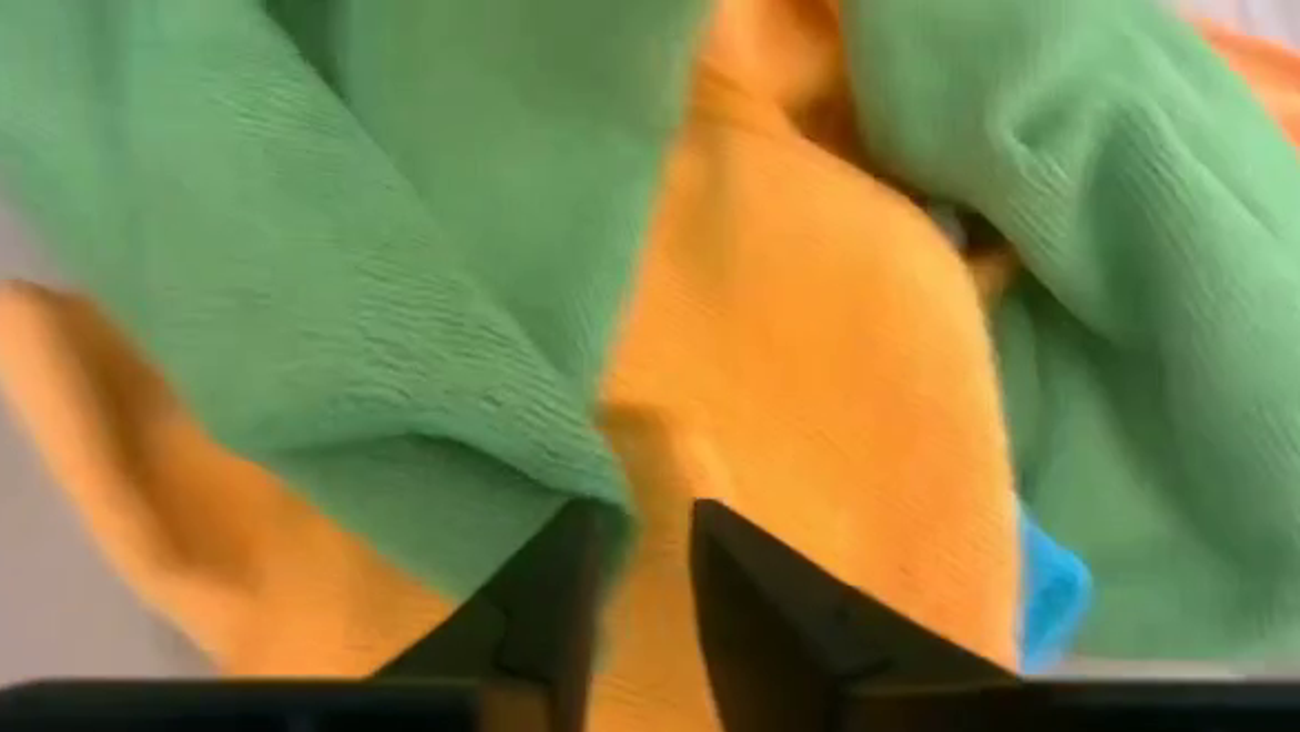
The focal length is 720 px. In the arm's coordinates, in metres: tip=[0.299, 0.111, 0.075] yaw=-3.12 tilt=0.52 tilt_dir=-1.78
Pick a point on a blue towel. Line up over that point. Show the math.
Blue towel: at (1057, 573)
Where the gripper would land: (632, 524)
Gap right in the picture ~ 0.095 m
Gap up in the picture ~ -0.010 m
Picture right, in the arm's axes = (cos(yaw), sin(yaw)) = (cos(-3.12), sin(-3.12)) = (-1.000, -0.022)
Picture up, in the arm's axes = (-sin(yaw), cos(yaw)) = (0.022, -1.000)
Move = gap right * picture right + gap up * picture up = 0.095 * (-1.000, -0.022) + (-0.010) * (0.022, -1.000) = (-0.095, 0.008) m
Goal = tip + move = (0.299, 0.111) + (-0.095, 0.008) = (0.204, 0.119) m
Length of the move = sqrt((-0.095)**2 + 0.008**2) = 0.095 m
Lined up to begin with (within 0.02 m)? 0.095 >= 0.02, so no
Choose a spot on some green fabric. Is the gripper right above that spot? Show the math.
Green fabric: at (336, 180)
Where the gripper would land: (632, 524)
Gap right in the picture ~ -0.052 m
Gap up in the picture ~ 0.057 m
Picture right, in the arm's axes = (cos(yaw), sin(yaw)) = (cos(-3.12), sin(-3.12)) = (-1.000, -0.022)
Picture up, in the arm's axes = (-sin(yaw), cos(yaw)) = (0.022, -1.000)
Move = gap right * picture right + gap up * picture up = -0.052 * (-1.000, -0.022) + 0.057 * (0.022, -1.000) = (0.053, -0.056) m
Goal = tip + move = (0.299, 0.111) + (0.053, -0.056) = (0.352, 0.055) m
Length of the move = sqrt(0.053**2 + (-0.056)**2) = 0.077 m
Lined up (within 0.02 m)? 0.077 >= 0.02, so no
